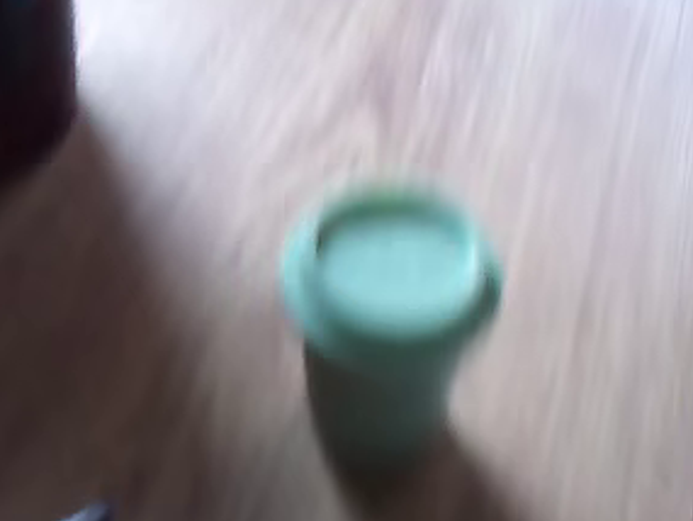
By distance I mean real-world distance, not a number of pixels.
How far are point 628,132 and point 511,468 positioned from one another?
0.357 feet

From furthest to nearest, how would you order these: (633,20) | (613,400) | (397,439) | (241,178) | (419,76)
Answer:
(633,20)
(419,76)
(241,178)
(613,400)
(397,439)

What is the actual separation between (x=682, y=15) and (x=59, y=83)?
175mm

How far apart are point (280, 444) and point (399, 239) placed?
4.6 centimetres

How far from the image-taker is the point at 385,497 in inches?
7.61

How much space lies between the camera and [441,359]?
0.561 feet

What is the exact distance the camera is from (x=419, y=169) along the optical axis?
10.16 inches

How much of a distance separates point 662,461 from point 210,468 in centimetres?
8.3

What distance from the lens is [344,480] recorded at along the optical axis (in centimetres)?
19.5

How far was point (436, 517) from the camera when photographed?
19.1 centimetres

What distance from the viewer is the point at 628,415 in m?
0.210

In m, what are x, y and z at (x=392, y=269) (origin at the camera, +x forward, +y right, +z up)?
(0.177, 0.007, -0.001)

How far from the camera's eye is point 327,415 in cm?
19.3

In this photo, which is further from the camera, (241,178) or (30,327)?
(241,178)

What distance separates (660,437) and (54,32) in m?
0.148

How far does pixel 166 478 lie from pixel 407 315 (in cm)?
5.6

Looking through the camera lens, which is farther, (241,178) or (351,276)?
(241,178)

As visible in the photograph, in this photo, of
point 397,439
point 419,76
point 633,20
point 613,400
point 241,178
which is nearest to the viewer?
point 397,439

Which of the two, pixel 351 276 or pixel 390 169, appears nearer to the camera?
pixel 351 276

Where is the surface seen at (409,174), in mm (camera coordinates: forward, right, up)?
(256, 15, 20)

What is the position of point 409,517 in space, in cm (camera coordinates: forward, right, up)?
(19.1, 1.1, -4.5)

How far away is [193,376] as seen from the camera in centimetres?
21.0

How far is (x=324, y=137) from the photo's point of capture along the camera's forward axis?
264 mm
